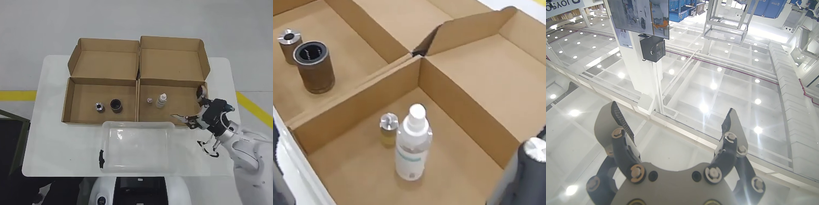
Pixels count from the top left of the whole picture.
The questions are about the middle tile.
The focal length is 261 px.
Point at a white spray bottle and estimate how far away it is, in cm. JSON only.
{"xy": [412, 151], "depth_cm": 28.1}
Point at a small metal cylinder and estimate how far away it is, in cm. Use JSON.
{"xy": [288, 46], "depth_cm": 42.7}
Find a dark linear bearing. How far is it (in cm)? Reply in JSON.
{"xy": [315, 66], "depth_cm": 37.8}
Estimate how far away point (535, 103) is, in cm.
37.2
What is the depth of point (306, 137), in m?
0.333
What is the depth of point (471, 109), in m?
0.356
